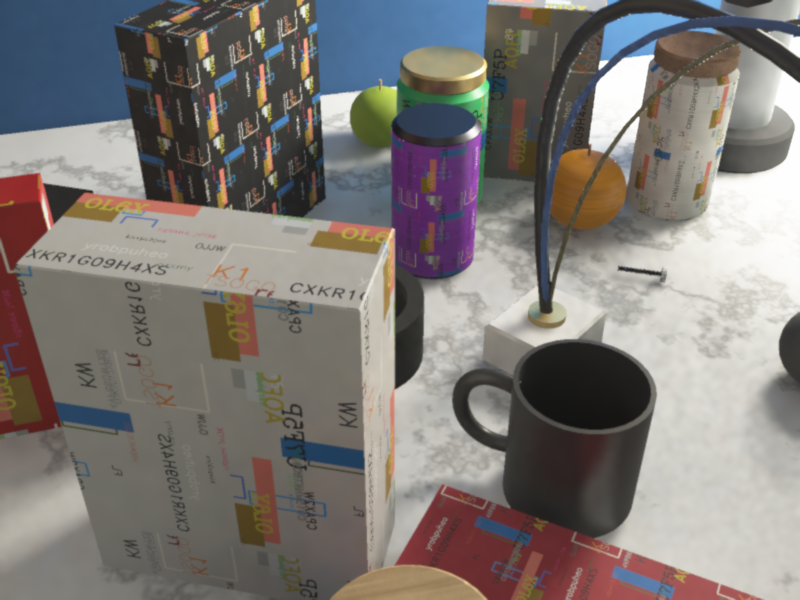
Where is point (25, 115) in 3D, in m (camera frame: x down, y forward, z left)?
(-0.184, 0.921, 0.373)

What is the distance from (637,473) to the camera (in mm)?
513

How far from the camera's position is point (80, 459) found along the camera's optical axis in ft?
1.491

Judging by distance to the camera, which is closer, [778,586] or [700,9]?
[700,9]

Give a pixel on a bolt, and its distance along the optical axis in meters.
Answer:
(646, 271), 0.721 meters

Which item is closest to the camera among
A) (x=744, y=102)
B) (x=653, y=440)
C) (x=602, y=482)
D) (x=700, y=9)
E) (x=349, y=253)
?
(x=349, y=253)

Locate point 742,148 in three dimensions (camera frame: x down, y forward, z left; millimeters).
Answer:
(-138, 842, -312)

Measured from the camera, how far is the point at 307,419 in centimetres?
40.4

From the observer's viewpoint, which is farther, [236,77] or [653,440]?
[236,77]

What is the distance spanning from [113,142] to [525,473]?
1.928 ft

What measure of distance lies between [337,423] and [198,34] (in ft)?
1.065

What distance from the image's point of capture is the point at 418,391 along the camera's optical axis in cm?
62.0

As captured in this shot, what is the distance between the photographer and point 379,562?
1.612ft

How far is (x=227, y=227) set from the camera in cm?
41.0

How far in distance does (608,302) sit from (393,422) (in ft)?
0.924

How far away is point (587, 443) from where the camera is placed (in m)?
0.475

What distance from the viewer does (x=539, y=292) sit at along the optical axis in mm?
622

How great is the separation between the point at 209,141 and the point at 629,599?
0.407 metres
